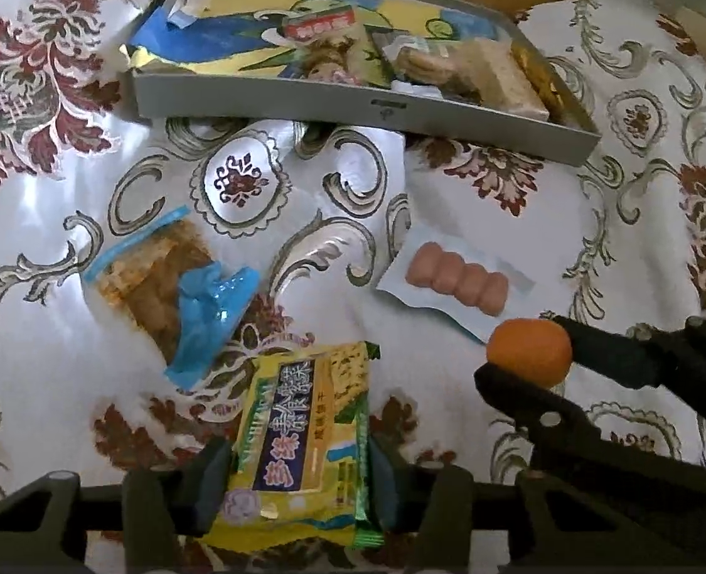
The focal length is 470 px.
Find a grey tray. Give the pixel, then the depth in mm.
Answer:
(356, 108), 302 mm

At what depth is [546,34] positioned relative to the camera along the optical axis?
1.426 feet

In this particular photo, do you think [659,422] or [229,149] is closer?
[659,422]

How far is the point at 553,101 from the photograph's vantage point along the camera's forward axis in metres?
0.34

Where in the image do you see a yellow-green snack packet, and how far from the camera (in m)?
(304, 451), 0.132 m

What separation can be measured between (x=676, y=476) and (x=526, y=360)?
8.4 centimetres

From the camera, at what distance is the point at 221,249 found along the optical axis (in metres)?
0.25

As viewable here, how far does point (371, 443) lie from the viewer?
13.1cm

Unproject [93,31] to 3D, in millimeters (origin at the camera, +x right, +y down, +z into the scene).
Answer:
(-191, -205, 279)

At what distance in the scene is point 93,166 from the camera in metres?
0.27

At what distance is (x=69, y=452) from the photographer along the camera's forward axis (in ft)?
0.52

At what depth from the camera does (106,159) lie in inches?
10.93

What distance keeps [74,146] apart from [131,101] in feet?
0.18

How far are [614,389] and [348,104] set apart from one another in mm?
250

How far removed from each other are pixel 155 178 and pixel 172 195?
0.03m

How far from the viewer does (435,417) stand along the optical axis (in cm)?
22.4

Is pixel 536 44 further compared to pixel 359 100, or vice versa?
pixel 536 44

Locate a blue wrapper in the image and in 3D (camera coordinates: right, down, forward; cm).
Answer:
(174, 293), at (-8.9, 0.2, 22.3)

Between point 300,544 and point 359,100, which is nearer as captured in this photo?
point 300,544

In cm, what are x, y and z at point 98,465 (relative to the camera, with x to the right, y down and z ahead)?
(-10.3, 7.2, 15.9)
